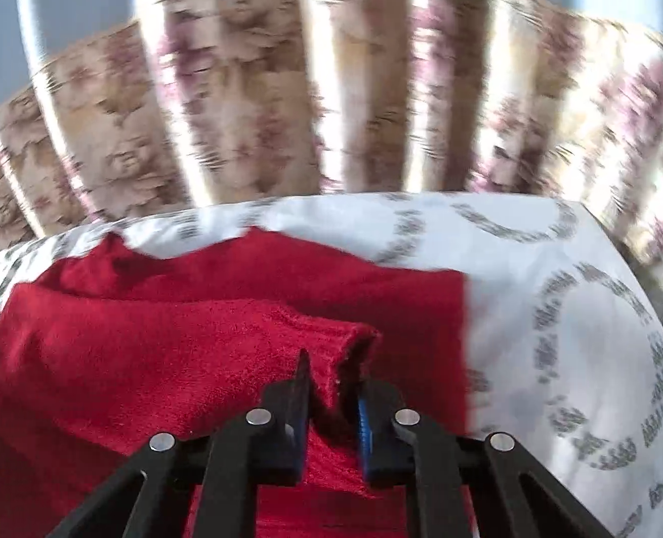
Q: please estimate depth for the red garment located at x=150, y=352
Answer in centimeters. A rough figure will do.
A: Maybe 15cm.
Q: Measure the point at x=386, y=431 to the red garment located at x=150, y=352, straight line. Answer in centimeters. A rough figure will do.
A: That's roughly 14cm.
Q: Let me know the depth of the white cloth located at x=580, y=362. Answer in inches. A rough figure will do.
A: Looks like 6in.
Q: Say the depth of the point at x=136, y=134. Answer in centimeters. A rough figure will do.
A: Somewhere near 41cm.
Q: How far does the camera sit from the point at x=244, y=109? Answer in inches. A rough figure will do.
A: The point at x=244, y=109 sits about 15in away.
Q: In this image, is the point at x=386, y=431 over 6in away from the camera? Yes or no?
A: no
